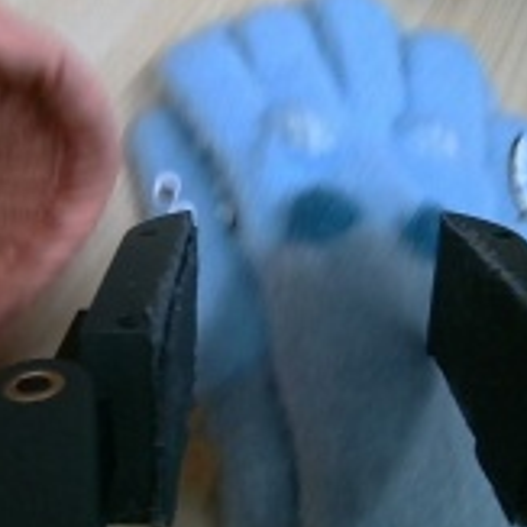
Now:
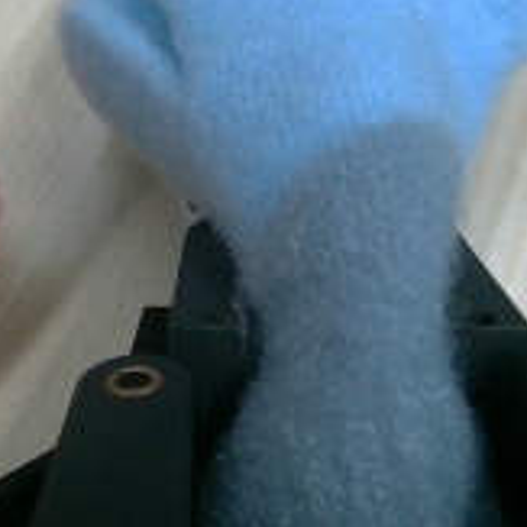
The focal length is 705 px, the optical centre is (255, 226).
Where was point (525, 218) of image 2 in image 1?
hidden
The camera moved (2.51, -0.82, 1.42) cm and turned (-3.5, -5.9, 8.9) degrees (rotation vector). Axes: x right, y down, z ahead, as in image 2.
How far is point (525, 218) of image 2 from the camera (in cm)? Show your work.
Match in image 1: hidden, so can't triangulate
Depth ≈ 14.5 cm
